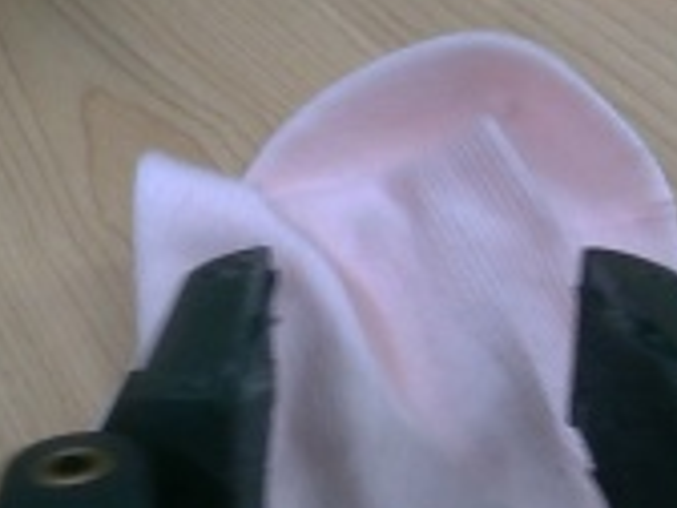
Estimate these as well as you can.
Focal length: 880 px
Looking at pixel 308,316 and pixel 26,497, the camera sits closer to pixel 26,497.
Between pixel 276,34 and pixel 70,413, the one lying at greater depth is pixel 276,34.
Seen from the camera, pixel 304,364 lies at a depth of 10.2 cm.
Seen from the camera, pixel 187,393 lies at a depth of 7.0 cm.
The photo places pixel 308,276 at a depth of 11.0 cm.
